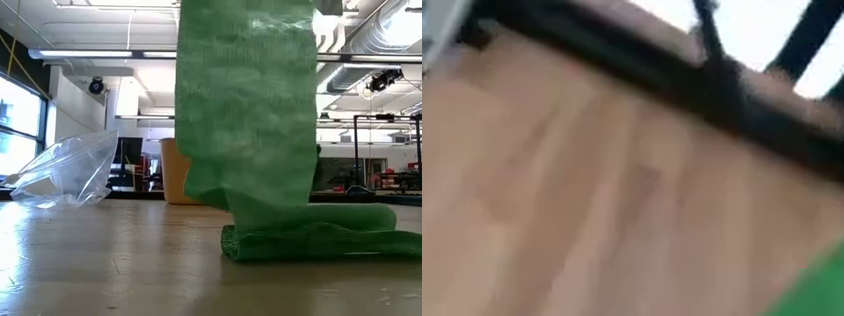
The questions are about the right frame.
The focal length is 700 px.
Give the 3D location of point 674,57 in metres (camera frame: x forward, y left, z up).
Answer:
(0.680, -0.042, 0.094)

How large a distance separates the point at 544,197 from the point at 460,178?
0.051 m

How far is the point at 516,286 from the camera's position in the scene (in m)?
0.398

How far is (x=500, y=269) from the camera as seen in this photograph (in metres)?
0.404

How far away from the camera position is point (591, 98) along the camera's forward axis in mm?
590

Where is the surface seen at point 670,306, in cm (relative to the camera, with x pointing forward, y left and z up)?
(43.2, -2.3, -9.2)

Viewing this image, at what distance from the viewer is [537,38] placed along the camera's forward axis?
616 millimetres

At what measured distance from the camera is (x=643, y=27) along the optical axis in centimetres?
70.3

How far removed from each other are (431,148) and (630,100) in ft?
0.649

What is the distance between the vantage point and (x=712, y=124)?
641mm

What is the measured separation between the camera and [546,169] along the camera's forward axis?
0.492 metres

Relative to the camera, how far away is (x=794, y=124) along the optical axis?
666mm

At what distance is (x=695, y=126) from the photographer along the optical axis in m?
0.626

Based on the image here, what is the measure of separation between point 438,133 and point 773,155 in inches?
11.96

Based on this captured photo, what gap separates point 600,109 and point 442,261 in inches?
8.76

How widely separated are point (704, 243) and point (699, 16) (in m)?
0.195

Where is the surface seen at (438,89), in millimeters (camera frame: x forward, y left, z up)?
(511, 125, 43)

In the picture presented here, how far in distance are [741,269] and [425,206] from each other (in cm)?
20.9
